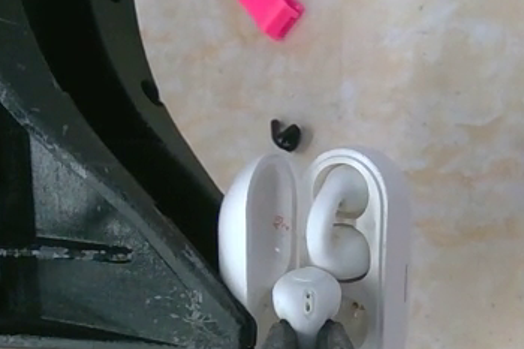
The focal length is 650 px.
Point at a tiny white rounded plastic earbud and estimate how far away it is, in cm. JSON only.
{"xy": [304, 291], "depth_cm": 14.1}
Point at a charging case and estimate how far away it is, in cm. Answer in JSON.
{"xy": [270, 193], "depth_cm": 15.0}
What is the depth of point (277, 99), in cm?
43.8
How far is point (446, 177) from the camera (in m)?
0.359
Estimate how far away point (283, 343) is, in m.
0.126
